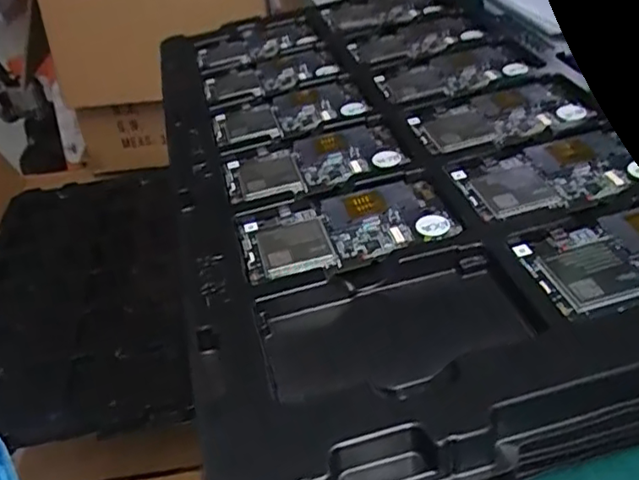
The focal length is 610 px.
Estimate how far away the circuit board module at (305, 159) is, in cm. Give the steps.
Edges: (227, 185), (395, 142)
Real size ≈ 12.6 cm
Apparent size = sqrt((395 - 227)^2 + (185 - 142)^2) = 173 px
Depth = focal length * real size / apparent size = 610 * 12.6 / 173 = 44.4 cm
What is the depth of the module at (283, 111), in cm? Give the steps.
Edges: (215, 137), (359, 93)
Real size ≈ 12.5 cm
Apparent size = sqrt((359 - 215)^2 + (137 - 93)^2) = 151 px
Depth = focal length * real size / apparent size = 610 * 12.5 / 151 = 50.5 cm
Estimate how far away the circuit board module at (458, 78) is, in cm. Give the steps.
Edges: (382, 91), (520, 60)
Real size ≈ 12.2 cm
Apparent size = sqrt((520 - 382)^2 + (91 - 60)^2) = 141 px
Depth = focal length * real size / apparent size = 610 * 12.2 / 141 = 52.8 cm
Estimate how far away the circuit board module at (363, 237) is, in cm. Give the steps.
Edges: (243, 250), (446, 209)
Real size ≈ 12.7 cm
Apparent size = sqrt((446 - 243)^2 + (250 - 209)^2) = 207 px
Depth = focal length * real size / apparent size = 610 * 12.7 / 207 = 37.4 cm
